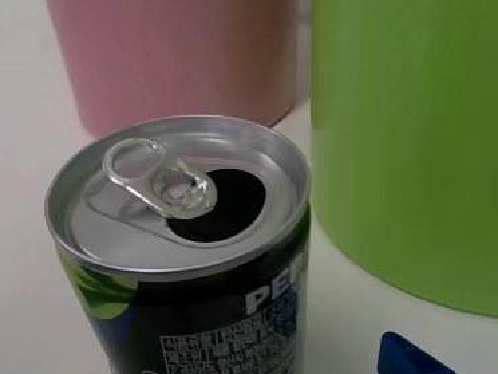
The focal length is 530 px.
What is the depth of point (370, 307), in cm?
20.3
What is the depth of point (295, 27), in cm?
30.5
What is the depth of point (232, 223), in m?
0.094
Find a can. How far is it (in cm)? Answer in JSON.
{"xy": [194, 308], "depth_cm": 8.9}
